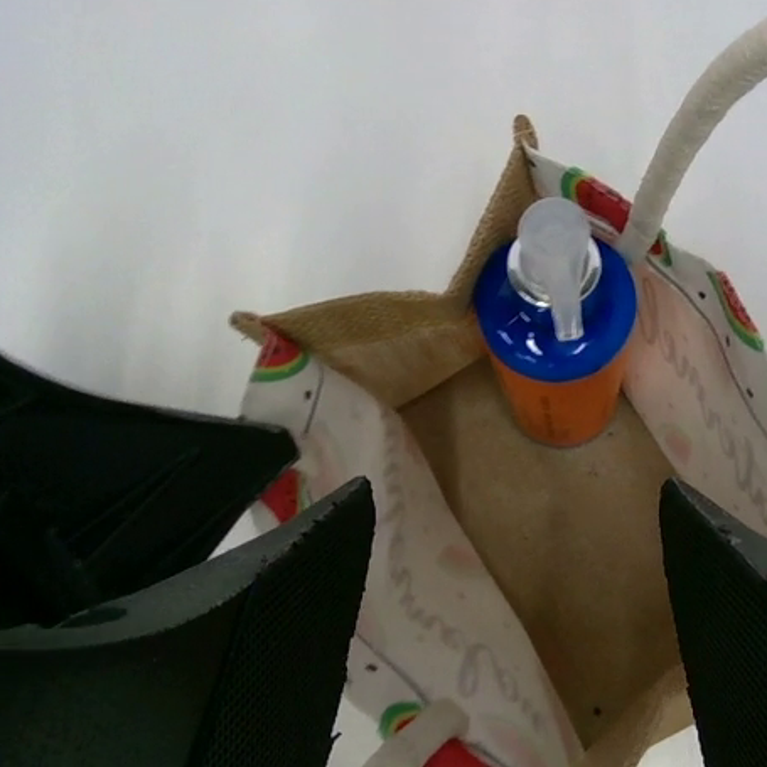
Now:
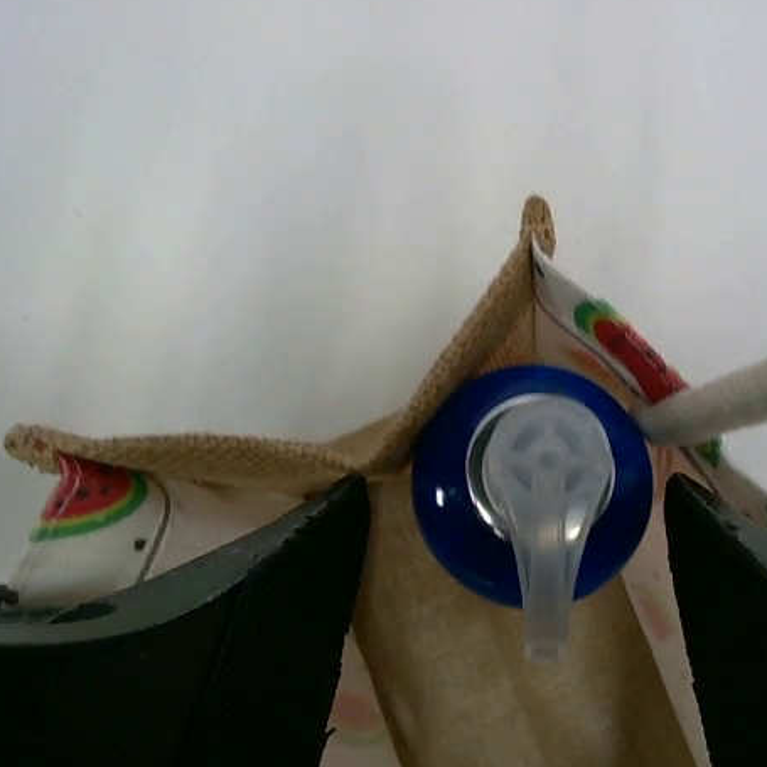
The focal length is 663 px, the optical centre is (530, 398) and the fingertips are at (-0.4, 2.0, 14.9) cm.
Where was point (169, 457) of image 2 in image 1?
[321, 322]
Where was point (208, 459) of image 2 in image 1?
[344, 322]
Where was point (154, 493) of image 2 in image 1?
[319, 354]
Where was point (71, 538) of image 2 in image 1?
[271, 383]
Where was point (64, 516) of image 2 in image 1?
[268, 365]
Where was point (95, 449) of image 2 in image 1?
[279, 320]
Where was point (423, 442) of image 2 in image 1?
[479, 291]
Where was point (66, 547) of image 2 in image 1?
[268, 389]
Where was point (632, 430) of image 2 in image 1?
[614, 255]
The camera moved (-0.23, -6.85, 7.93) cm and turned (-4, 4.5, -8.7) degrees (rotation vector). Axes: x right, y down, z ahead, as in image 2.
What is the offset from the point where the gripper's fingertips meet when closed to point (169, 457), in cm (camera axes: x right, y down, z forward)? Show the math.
Same point in image 1: (321, 322)
Lens distortion: small
Corrected for the turn = (321, 322) rotated by (4, -4.5, 8.7) degrees = (278, 236)
Shift in y = 236 − 457 = -221 px
Pixels from centre = 236 − 398 = -162 px
Depth = (focal length × move down − pixels from centre × move ahead) / shift = (663 × (-6.85) − (-162) × 7.93) / (-221) = (-4541.55 − (-1284.66)) / (-221) = -3256.89 / (-221) = 14.7 cm
Right of the camera = (x − centre x) × depth / focal length = (169 − 530) × 14.7 / 663 = -8.0 cm
Down from the camera = (y − centre y) × depth / focal length = (457 − 398) × 14.7 / 663 = 1.3 cm
Offset = (right, down, depth) − fingertips = (-8.0, 1.3, 14.7) − (-0.4, 2.0, 14.9) = (-7.6, -0.7, -0.2) cm
Between the fingers? no
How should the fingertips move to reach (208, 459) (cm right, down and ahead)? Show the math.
Same point in image 1: (344, 322)
Lens distortion: small
Corrected for the turn = (344, 322) rotated by (4, -4.5, 8.7) degrees = (302, 240)
Shift in y = 240 − 459 = -219 px
Pixels from centre = 240 − 398 = -158 px
Depth = (focal length × move down − pixels from centre × move ahead) / shift = (663 × (-6.85) − (-158) × 7.93) / (-219) = (-4541.55 − (-1252.94)) / (-219) = -3288.61 / (-219) = 15.0 cm
Right of the camera = (x − centre x) × depth / focal length = (208 − 530) × 15.0 / 663 = -7.3 cm
Down from the camera = (y − centre y) × depth / focal length = (459 − 398) × 15.0 / 663 = 1.4 cm
Offset = (right, down, depth) − fingertips = (-7.3, 1.4, 15.0) − (-0.4, 2.0, 14.9) = (-6.9, -0.6, 0.1) cm
Between the fingers? no
